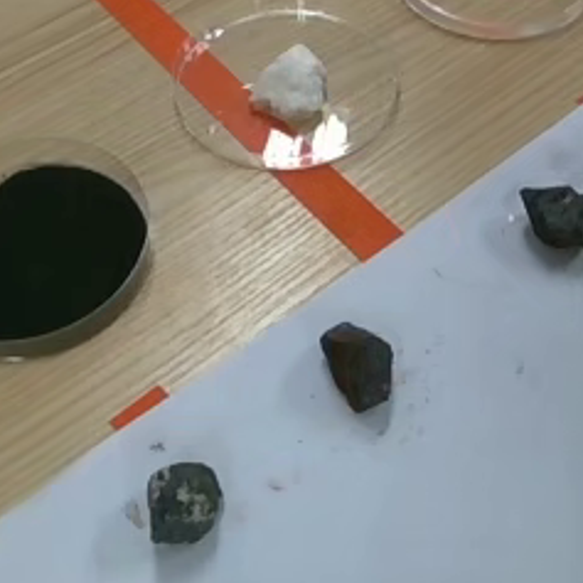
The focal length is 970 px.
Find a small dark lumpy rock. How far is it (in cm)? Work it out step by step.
Location: (355, 352)
Endpoints: (342, 323), (381, 403)
Span in pixels = √((381 − 342)² + (403 − 323)²) = 89 px
Real span ≈ 2.7 cm
Depth = focal length × real span ÷ span in pixels = 970 × 2.7 ÷ 89 = 29.4 cm
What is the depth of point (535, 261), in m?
0.337
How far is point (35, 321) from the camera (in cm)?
32.7
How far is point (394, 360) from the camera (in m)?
0.315
